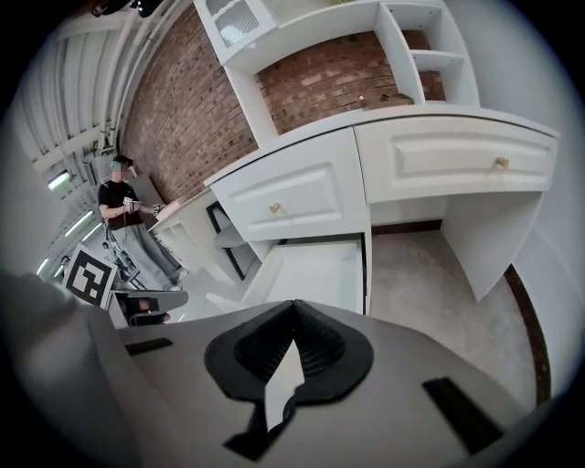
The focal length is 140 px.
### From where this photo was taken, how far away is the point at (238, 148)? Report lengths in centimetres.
Its depth is about 91.2 cm.

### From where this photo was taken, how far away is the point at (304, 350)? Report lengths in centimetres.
Its depth is about 8.7 cm.

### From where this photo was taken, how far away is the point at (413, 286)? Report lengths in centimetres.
Its depth is about 57.1 cm.

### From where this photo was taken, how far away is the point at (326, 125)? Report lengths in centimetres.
Its depth is about 19.0 cm.

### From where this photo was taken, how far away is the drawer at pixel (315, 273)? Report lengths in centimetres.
Its depth is about 48.3 cm.

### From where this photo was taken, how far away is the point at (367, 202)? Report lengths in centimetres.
Its depth is about 25.1 cm.

